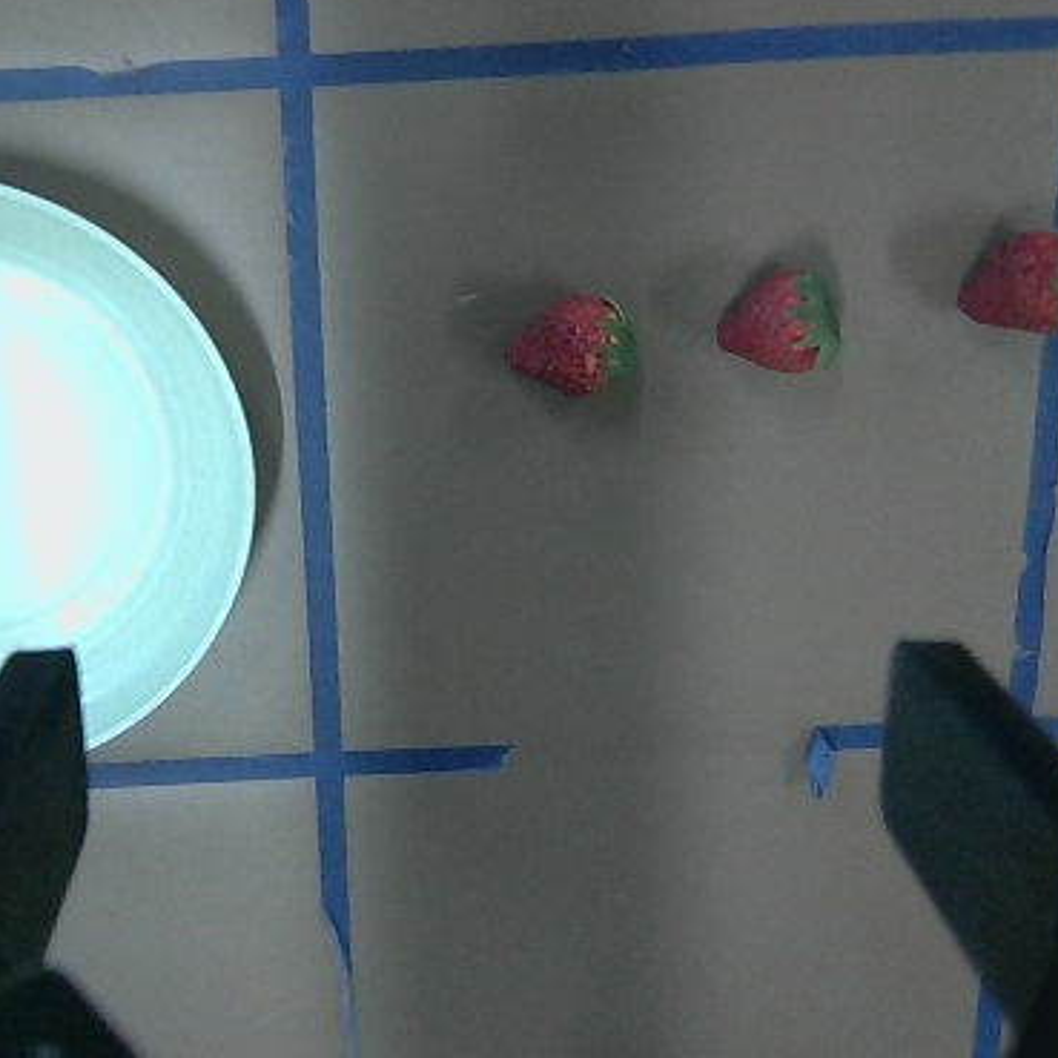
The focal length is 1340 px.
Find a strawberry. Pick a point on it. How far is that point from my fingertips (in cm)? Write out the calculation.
Where the fingertips would meet: at (480, 690), depth ≈ 15.9 cm
Strawberry: at (574, 348), depth ≈ 39.7 cm
Ahead = object depth − fingertip depth = 39.7 − 15.9 = 23.8 cm
Right of the fingertips ≈ 4.5 cm
Down from the fingertips ≈ -4.3 cm
Distance = √(ahead² + right² + down²) = √(23.8² + 4.5² + (-4.3)²) = 24.6 cm
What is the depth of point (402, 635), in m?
0.452
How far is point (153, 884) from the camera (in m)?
0.477
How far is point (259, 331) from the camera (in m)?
0.422
